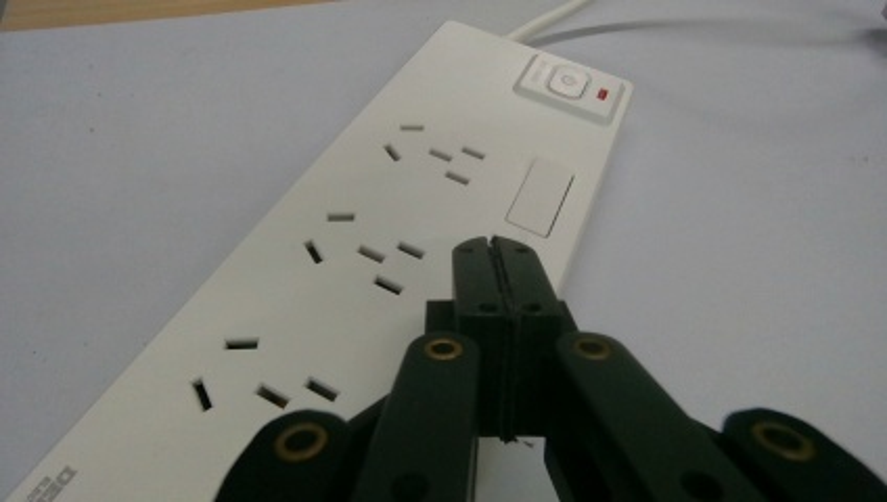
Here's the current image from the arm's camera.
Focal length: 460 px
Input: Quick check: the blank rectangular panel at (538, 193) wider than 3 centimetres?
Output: No.
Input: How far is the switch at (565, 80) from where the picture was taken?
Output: Somewhere near 17.4 centimetres.
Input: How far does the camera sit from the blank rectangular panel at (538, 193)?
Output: Maybe 14.5 centimetres.
